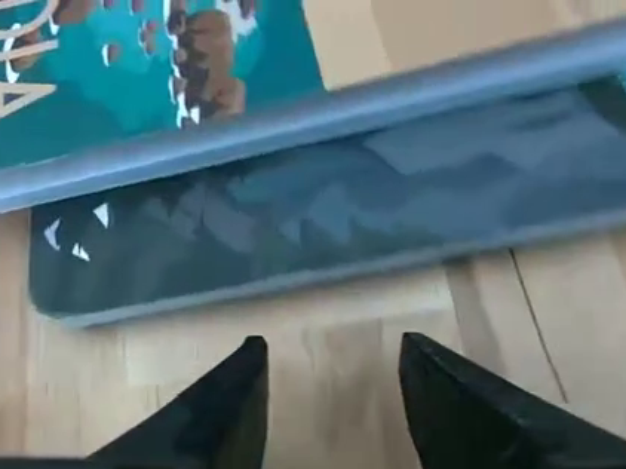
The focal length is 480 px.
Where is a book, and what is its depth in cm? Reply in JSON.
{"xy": [620, 149], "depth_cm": 12.0}
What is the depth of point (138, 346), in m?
0.135
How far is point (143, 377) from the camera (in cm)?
13.2
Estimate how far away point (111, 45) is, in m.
0.127
